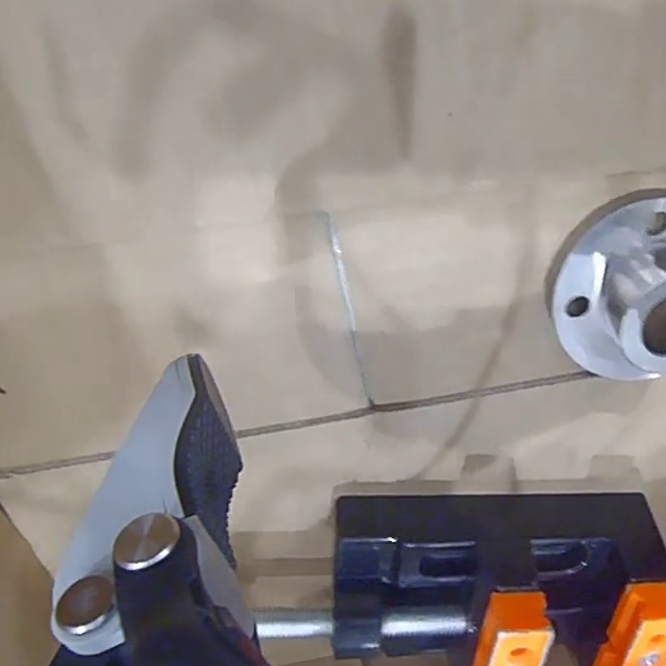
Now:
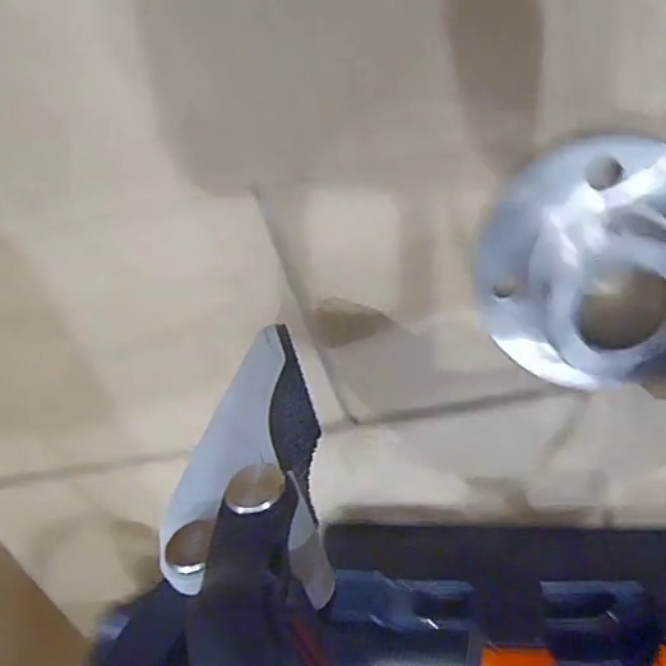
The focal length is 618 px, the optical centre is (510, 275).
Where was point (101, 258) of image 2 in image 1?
[170, 262]
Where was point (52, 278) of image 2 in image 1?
[119, 279]
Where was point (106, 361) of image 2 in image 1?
[158, 355]
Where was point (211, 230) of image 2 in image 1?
[277, 240]
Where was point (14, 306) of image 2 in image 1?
[76, 304]
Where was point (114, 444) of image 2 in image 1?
hidden
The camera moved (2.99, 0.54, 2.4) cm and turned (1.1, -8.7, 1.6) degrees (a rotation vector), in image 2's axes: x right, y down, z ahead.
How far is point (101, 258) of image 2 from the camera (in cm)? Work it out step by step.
Match in image 1: (170, 262)
Lens distortion: too large to triangulate
Depth ≈ 12.8 cm
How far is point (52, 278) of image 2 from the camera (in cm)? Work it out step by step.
Match in image 1: (119, 279)
Lens distortion: too large to triangulate
Depth ≈ 13.0 cm
